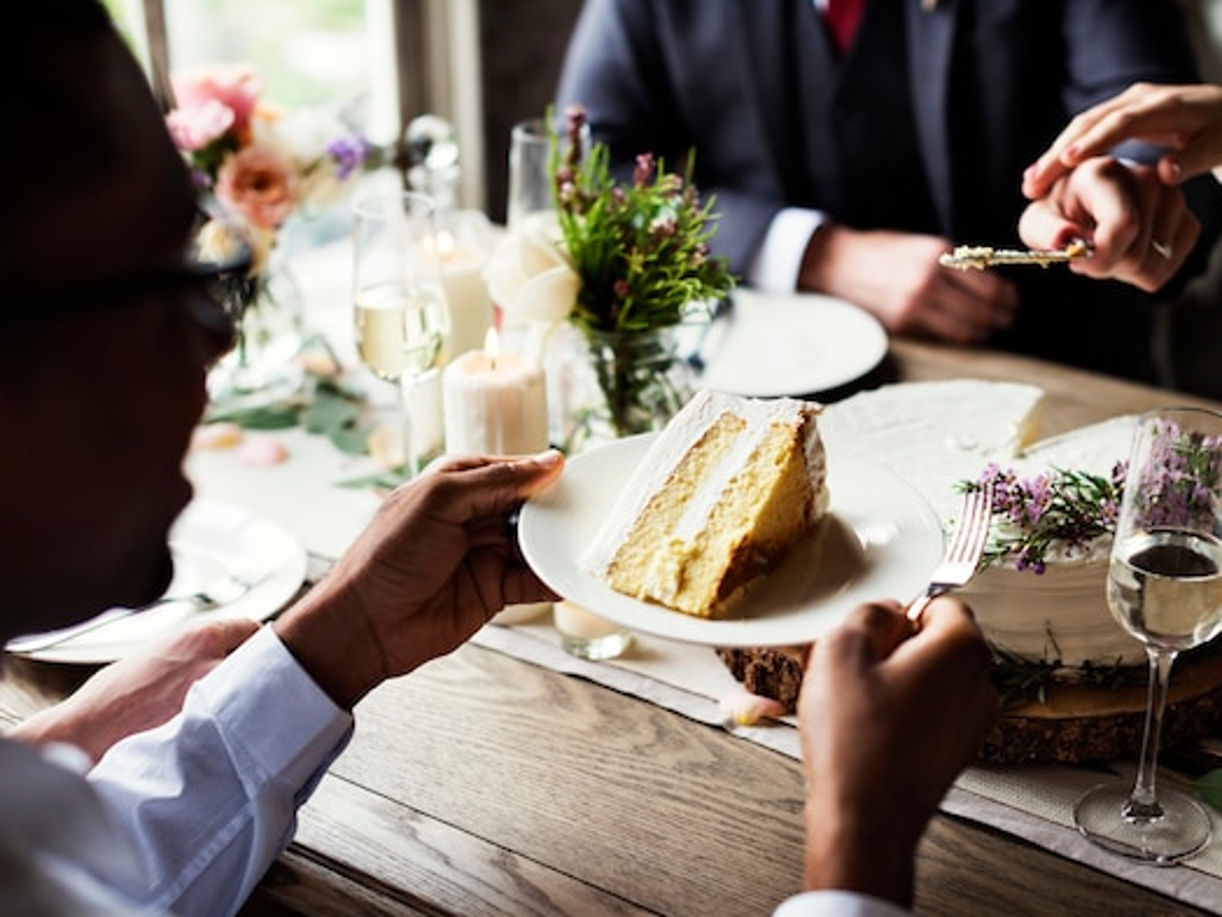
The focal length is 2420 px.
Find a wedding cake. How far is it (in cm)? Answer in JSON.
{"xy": [1041, 572], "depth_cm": 127.1}
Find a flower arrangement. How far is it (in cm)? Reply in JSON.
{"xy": [614, 276], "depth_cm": 154.7}
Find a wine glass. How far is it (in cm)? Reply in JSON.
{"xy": [1169, 605], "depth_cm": 116.2}
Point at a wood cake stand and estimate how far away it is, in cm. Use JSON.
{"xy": [1104, 708], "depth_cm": 127.9}
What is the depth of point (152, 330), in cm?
98.8
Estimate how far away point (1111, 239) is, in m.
1.565
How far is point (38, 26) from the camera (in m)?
0.930
